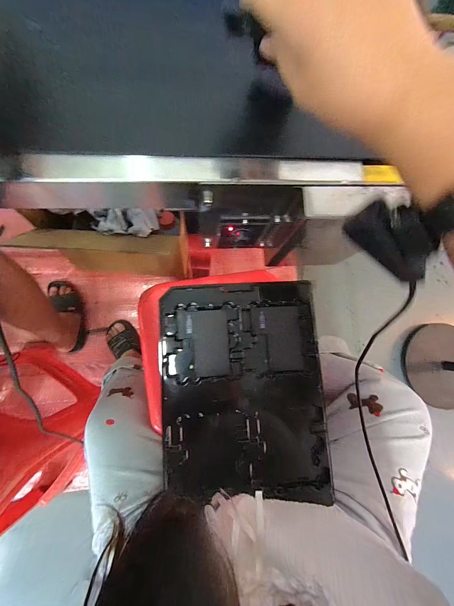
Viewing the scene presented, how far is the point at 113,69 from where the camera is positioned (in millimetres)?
312

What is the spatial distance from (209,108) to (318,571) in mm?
503

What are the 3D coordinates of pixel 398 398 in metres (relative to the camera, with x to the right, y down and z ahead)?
(0.335, 0.186, 0.493)

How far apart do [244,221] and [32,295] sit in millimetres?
647

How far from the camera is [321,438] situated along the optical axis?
33.4cm

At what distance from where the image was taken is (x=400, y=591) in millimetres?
140

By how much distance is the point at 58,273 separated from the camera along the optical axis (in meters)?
0.918

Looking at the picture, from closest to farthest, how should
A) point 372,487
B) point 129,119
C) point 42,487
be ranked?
point 129,119 < point 372,487 < point 42,487

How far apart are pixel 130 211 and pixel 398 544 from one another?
0.792 meters

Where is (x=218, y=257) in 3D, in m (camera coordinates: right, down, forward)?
(-0.035, -0.178, 0.994)

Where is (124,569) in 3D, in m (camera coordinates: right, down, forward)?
(-0.070, 0.181, 0.172)

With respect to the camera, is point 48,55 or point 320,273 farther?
point 320,273

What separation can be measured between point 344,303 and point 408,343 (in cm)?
30.1

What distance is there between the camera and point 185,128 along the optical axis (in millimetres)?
373

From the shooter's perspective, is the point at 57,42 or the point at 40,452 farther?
the point at 40,452

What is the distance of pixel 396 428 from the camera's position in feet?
1.474

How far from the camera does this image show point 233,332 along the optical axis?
34.4 centimetres

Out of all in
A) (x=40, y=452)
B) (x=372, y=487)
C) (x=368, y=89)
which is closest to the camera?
(x=368, y=89)

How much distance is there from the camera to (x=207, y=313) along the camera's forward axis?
1.134ft

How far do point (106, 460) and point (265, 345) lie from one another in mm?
380

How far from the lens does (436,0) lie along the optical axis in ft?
1.167

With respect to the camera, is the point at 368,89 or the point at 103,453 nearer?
the point at 368,89

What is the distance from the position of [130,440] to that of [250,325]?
0.358 m
